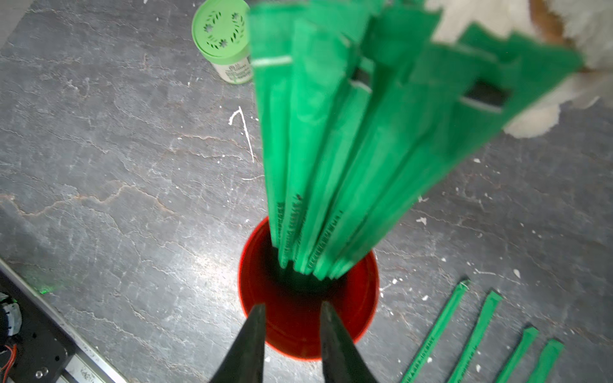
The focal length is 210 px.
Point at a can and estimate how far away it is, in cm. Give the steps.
Position in the image: (367, 298)
Edge pixels: (237, 274), (372, 318)
Size in the image = √((372 - 237)² + (318 - 274)²) = 142 px
Actual size ≈ 9.1 cm
Distance from the camera = focal length · actual size / size in the image = 210 · 9.1 / 142 = 13.5 cm
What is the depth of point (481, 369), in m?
0.231
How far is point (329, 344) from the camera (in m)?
0.078
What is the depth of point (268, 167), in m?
0.090
